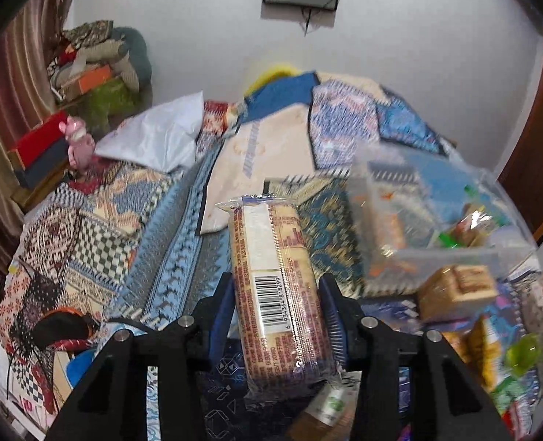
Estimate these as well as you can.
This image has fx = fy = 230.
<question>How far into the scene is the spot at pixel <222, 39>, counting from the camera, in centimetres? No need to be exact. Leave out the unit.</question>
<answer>99</answer>
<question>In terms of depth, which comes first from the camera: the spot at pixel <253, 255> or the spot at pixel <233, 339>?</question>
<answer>spot at pixel <253, 255></answer>
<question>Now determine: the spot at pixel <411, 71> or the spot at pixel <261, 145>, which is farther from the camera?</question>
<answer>spot at pixel <411, 71></answer>
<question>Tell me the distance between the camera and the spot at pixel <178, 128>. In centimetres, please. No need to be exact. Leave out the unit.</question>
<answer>67</answer>
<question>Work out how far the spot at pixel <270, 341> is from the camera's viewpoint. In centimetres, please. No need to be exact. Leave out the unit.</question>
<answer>9</answer>
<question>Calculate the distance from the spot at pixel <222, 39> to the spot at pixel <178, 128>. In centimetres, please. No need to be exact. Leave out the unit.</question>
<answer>82</answer>
